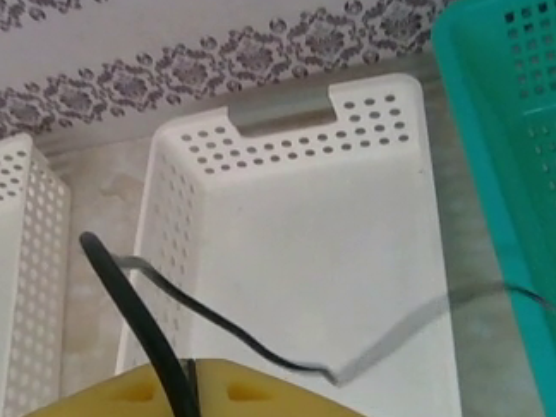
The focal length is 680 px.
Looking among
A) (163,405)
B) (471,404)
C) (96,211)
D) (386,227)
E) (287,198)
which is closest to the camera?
(163,405)

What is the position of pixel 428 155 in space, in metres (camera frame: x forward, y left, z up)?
(0.444, -0.094, 0.035)

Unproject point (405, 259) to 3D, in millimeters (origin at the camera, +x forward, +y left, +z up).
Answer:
(500, -89, -35)

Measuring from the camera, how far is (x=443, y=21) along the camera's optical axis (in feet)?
1.514

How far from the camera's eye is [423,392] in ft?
1.491

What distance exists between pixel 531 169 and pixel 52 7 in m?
0.377

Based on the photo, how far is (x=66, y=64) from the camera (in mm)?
567

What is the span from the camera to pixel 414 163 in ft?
1.741

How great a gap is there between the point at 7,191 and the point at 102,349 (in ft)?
0.649

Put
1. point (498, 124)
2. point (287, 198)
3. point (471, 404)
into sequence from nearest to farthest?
point (471, 404) → point (498, 124) → point (287, 198)

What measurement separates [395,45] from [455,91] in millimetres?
124

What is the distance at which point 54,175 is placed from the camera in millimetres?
614

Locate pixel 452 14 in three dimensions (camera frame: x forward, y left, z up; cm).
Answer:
(46.2, -11.7, 13.1)

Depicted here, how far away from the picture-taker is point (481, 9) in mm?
461

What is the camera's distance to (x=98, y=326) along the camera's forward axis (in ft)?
1.845

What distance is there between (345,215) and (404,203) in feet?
0.145

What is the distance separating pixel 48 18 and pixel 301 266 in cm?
28.1

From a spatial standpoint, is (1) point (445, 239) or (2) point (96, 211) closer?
(1) point (445, 239)

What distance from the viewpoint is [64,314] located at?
0.574 meters

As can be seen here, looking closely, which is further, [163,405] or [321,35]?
[321,35]

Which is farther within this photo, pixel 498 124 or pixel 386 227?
pixel 386 227

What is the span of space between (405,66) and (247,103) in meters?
0.140

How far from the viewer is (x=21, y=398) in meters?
0.486
